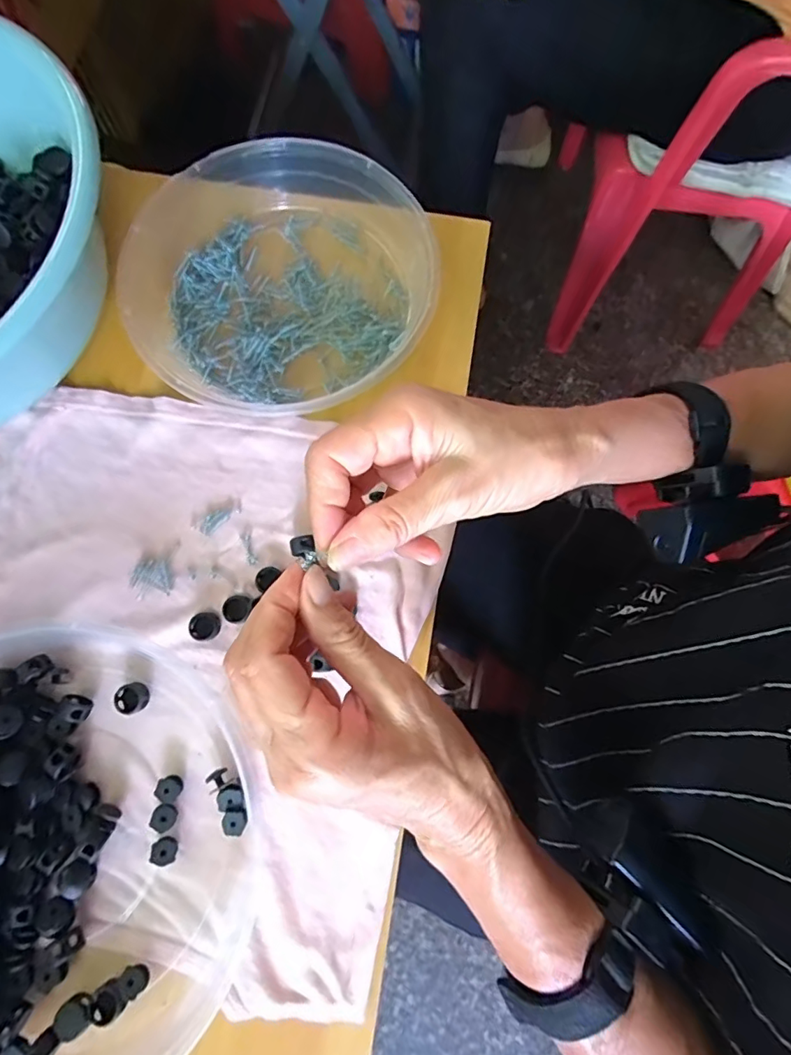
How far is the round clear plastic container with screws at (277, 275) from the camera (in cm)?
35.0
